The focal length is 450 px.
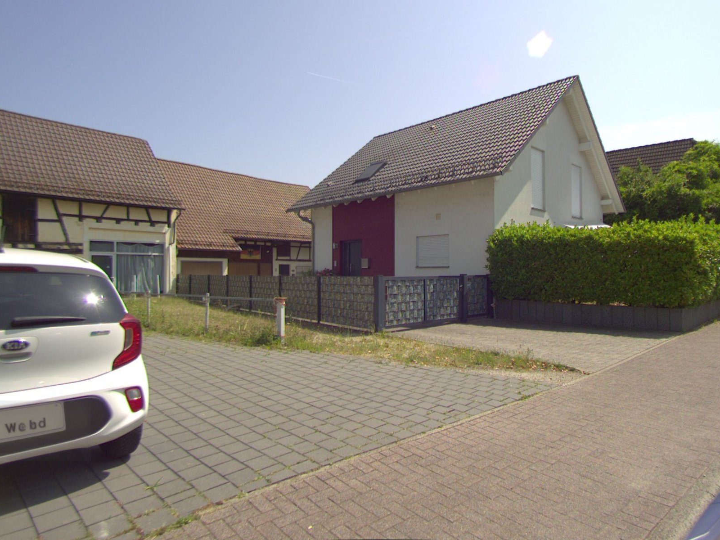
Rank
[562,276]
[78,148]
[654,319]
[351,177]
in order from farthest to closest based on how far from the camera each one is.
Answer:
[78,148], [351,177], [562,276], [654,319]

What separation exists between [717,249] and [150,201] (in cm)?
2242

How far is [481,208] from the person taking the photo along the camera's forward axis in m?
14.1

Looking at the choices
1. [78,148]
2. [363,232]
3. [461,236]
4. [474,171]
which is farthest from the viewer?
[78,148]

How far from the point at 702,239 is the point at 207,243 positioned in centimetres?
2239

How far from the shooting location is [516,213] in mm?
14552

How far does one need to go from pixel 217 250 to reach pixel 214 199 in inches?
223

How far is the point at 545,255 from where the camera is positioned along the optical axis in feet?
40.0

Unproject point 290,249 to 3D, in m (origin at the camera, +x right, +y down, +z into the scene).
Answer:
(-4.98, -1.42, 32.45)

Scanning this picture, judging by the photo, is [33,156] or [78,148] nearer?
[33,156]

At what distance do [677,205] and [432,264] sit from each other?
14258 mm

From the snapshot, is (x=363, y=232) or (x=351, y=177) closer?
(x=363, y=232)

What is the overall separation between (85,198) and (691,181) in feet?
95.8

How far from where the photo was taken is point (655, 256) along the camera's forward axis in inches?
406

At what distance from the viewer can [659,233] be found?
1027cm

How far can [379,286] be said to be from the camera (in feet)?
34.1

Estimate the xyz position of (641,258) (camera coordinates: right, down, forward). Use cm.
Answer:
(685, -28, 1055)

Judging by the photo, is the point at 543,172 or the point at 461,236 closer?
the point at 461,236

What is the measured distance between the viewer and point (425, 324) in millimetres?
12139

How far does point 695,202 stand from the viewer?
20609mm

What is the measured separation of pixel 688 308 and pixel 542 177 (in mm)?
7333

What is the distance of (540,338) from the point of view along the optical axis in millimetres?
9254

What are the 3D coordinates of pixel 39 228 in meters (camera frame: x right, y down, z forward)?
(-13.39, -1.68, 19.37)
